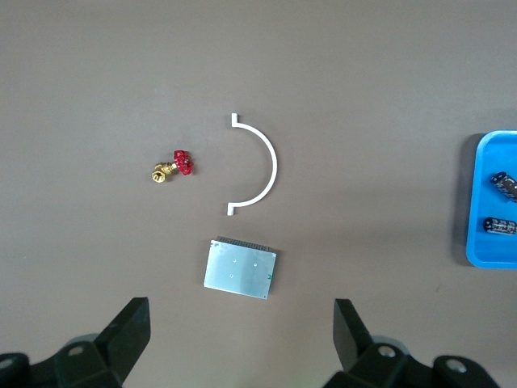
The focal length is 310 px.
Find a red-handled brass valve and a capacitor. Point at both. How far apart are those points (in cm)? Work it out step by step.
Red-handled brass valve: pixel (182, 163), depth ≈ 58.9 cm
Capacitor: pixel (494, 225), depth ≈ 59.8 cm
Gap in the image plane ≈ 61.1 cm
Depth gap = 59.8 - 58.9 = 0.9 cm
Straight-line distance = √(gap in the image plane² + depth gap²) = √(61.1² + 0.9²) = 61.1 cm
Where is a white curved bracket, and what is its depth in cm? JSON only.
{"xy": [236, 124], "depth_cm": 60.0}
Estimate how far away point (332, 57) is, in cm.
59.4
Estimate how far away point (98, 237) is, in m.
0.66
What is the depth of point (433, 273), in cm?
63.9
